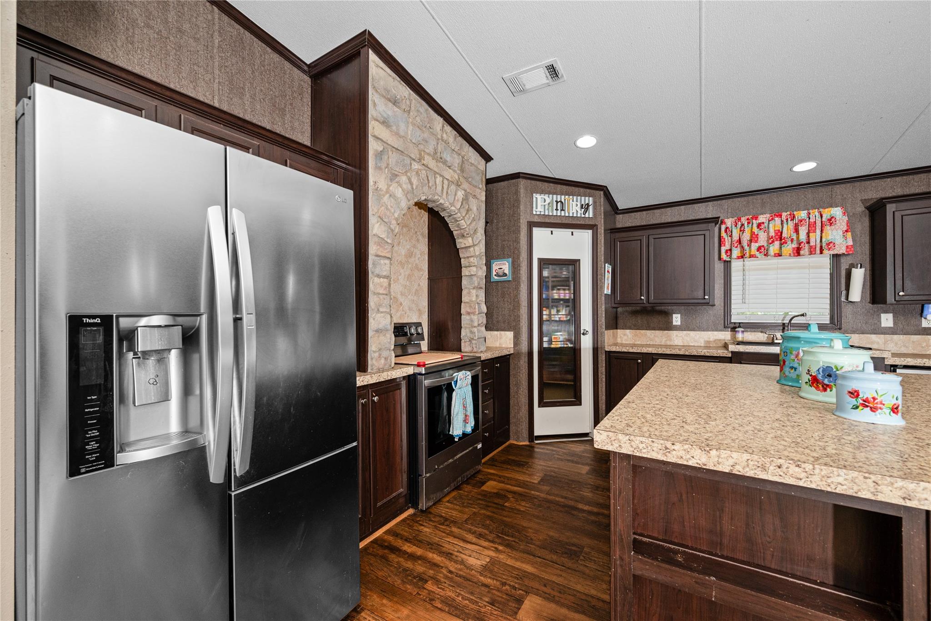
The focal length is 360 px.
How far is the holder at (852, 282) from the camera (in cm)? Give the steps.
Endpoints: (858, 262), (850, 302)
Actual size: about 34.9 cm
Apparent size = sqrt((858 - 850)^2 + (302 - 262)^2) = 41 px
Depth = focal length * actual size / apparent size = 360 * 34.9 / 41 = 306.4 cm
